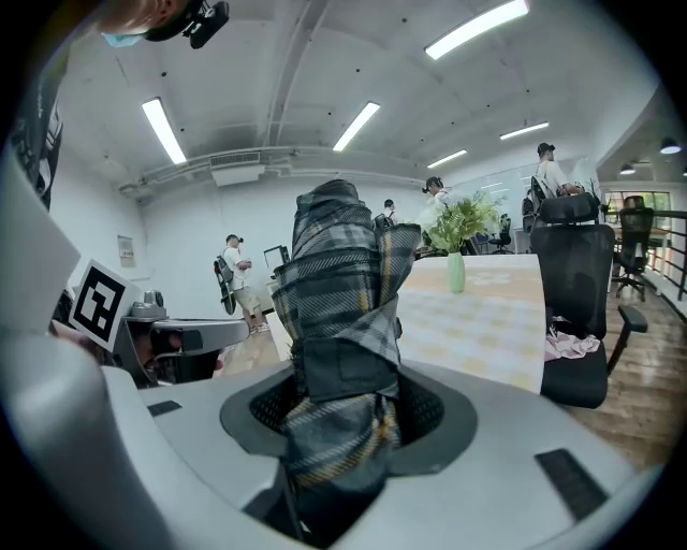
In this image, the depth of the table near [484, 321] is roughly 1 foot.
In the comparison between point [223, 310] and point [457, 174], the closer to the camera is point [223, 310].
From the lens, point [407, 138] is about 12 feet away.
